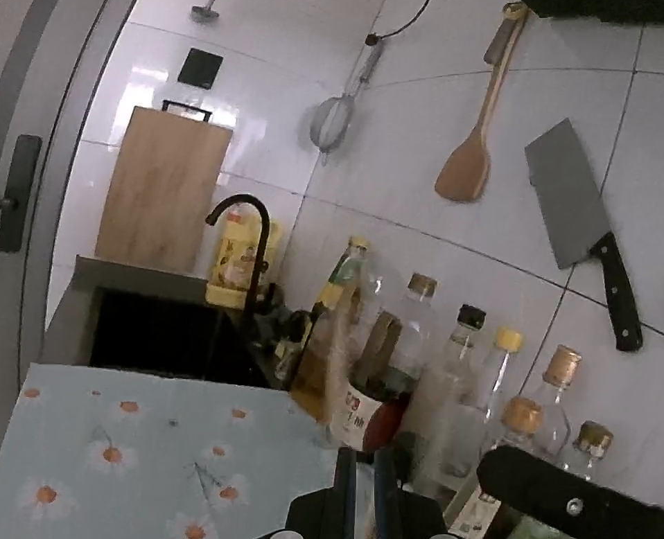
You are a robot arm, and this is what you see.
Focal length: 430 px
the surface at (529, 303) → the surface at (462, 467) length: 20.8 cm.
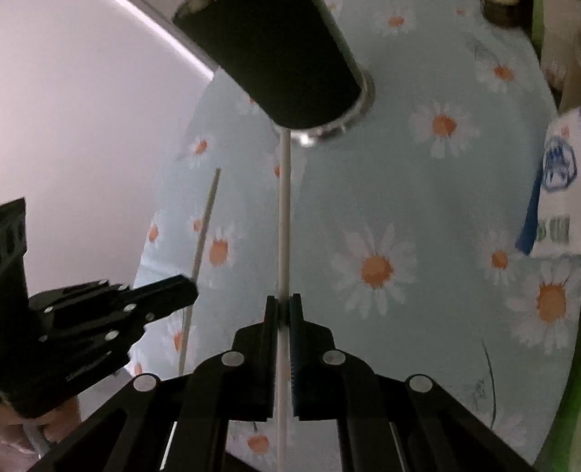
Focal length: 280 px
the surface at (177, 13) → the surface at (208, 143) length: 19.6 cm.
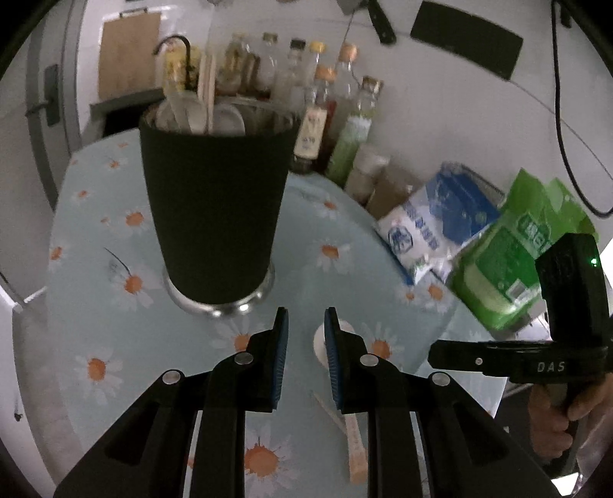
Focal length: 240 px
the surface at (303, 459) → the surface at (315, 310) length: 14.6 cm.
